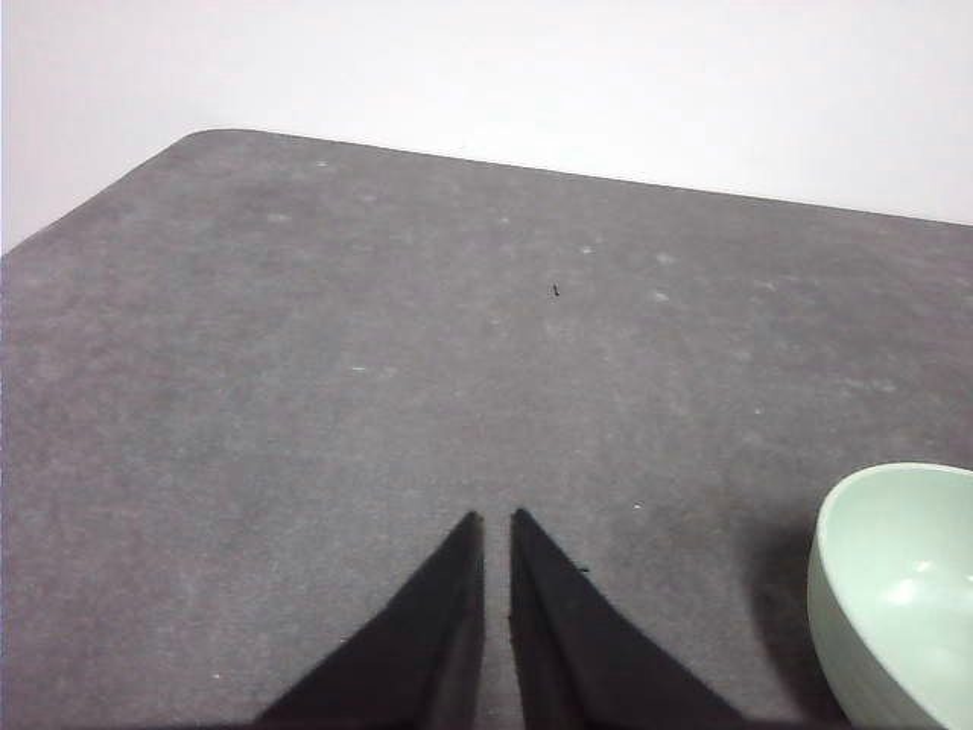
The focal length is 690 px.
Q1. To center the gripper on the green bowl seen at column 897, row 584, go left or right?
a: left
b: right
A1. b

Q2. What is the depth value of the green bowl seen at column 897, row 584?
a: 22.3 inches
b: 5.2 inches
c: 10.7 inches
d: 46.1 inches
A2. c

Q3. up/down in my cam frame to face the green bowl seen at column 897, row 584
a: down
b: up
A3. a

